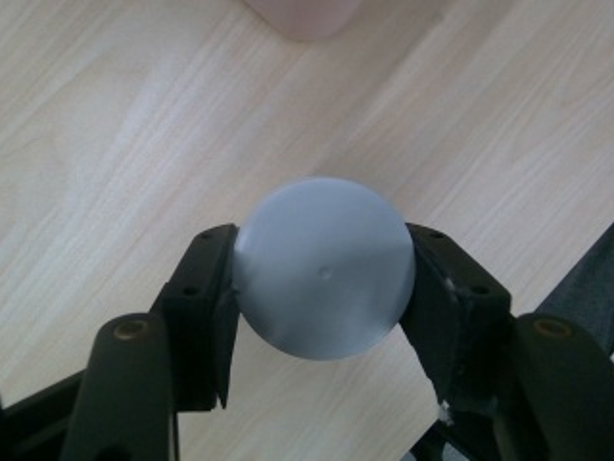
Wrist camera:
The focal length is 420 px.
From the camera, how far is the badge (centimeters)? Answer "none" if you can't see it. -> none
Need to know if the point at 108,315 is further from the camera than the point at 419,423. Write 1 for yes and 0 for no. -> 0
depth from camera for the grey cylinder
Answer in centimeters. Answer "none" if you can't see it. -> roughly 9.0 centimeters
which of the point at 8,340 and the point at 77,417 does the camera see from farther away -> the point at 8,340
